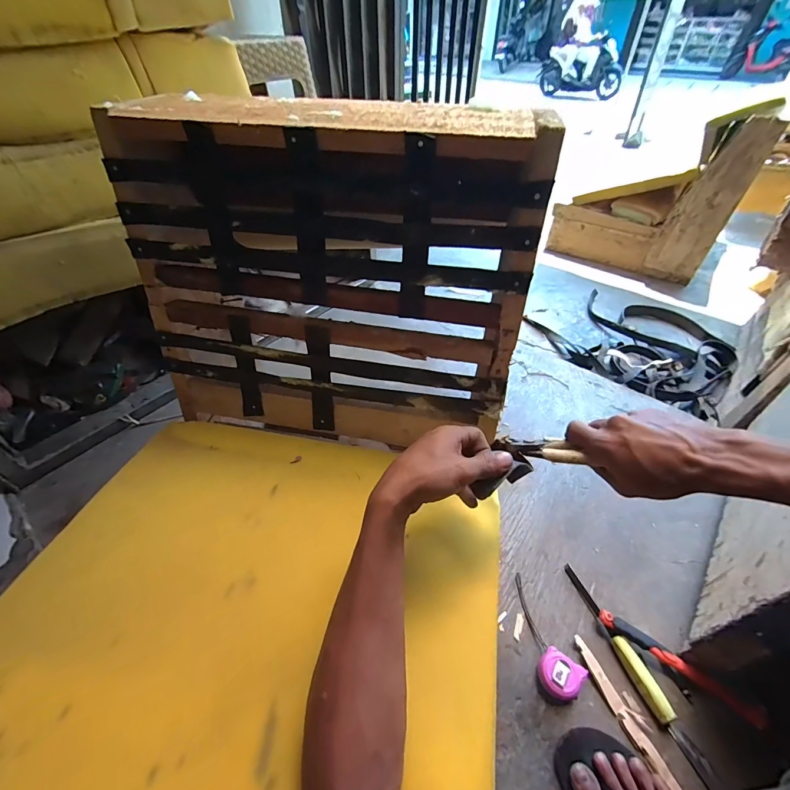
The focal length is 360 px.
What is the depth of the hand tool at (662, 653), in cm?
58.5
